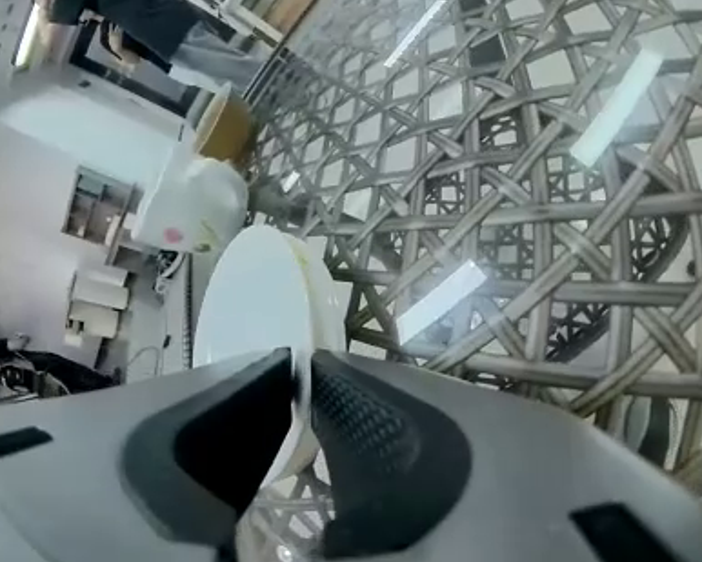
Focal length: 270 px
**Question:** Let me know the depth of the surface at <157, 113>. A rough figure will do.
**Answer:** 3.3 m

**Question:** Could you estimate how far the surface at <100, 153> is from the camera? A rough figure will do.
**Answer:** 2.0 m

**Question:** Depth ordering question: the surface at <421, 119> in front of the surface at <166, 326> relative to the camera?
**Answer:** Yes

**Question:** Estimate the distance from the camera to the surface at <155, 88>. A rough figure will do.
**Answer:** 3.3 m

